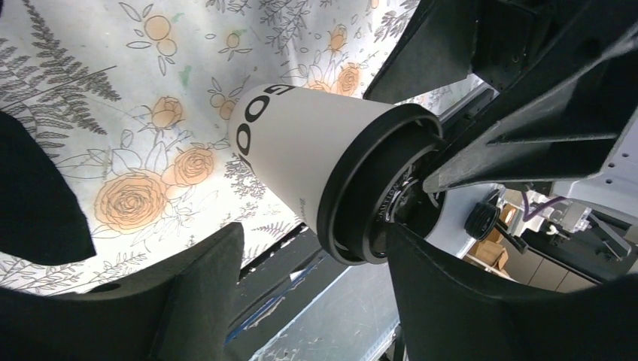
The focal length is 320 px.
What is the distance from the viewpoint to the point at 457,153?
0.462 ft

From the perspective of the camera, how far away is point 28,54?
13.4 centimetres

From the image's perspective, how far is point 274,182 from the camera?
17.2cm

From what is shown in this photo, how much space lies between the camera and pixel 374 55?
11.34 inches

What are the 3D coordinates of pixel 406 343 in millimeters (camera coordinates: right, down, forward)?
(32, 59, 120)

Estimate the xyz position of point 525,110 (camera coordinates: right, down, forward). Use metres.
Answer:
(0.082, -0.030, 0.128)

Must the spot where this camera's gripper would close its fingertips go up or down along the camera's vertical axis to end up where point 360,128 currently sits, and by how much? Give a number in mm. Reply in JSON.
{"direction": "up", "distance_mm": 42}

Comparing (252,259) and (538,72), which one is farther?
(252,259)

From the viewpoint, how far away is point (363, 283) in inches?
19.35

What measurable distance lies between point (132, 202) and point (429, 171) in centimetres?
16.9

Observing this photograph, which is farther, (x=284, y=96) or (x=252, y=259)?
(x=252, y=259)

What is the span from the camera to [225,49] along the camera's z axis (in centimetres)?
19.2

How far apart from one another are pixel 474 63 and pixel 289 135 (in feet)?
0.450

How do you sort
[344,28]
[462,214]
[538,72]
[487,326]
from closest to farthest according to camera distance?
[487,326]
[538,72]
[344,28]
[462,214]

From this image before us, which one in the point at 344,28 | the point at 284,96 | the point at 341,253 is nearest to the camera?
the point at 341,253

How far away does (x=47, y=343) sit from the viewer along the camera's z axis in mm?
46

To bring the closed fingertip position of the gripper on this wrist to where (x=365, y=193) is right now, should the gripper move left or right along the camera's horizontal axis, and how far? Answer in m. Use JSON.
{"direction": "right", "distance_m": 0.021}

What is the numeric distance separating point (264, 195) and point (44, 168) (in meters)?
0.149

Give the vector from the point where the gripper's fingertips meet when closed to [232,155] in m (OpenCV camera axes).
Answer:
(-0.060, -0.039, 0.079)

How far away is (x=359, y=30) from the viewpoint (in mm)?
262

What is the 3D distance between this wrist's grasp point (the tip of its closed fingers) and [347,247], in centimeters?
1.8

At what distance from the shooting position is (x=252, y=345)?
0.344 m

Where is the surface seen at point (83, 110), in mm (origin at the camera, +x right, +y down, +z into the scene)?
(-115, -36, 156)

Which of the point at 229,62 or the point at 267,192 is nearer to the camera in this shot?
the point at 229,62

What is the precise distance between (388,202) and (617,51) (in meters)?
0.093

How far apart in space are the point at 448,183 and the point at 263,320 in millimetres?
264

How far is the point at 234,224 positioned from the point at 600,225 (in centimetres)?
138.1
